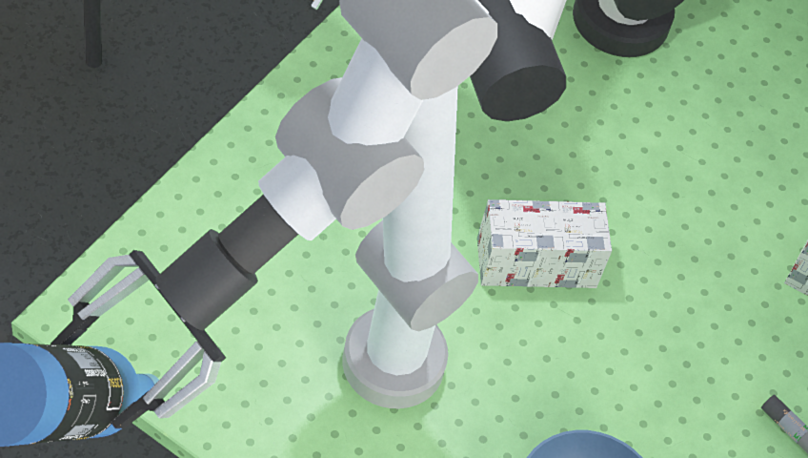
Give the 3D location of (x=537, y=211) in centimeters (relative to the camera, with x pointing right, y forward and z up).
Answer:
(14.4, 189.6, 1.9)

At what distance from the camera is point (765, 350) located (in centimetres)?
192.8

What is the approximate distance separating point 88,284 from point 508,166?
27.90 inches

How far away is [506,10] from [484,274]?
0.29 metres

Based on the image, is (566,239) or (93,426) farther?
(566,239)

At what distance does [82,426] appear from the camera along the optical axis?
137.5 centimetres

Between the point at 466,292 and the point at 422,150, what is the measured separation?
0.29 meters

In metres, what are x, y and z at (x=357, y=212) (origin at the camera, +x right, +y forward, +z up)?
(-0.036, 1.386, 0.013)

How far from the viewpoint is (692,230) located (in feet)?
6.58

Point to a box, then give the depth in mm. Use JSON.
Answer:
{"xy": [543, 243], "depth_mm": 1874}

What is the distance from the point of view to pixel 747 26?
2.19 meters

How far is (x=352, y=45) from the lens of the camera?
6.858ft

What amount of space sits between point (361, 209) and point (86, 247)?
1.48m

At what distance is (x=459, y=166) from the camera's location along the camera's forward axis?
201.3 centimetres

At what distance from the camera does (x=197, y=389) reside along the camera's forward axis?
140.8 centimetres

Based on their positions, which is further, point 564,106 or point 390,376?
point 564,106

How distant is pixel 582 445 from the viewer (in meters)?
1.80
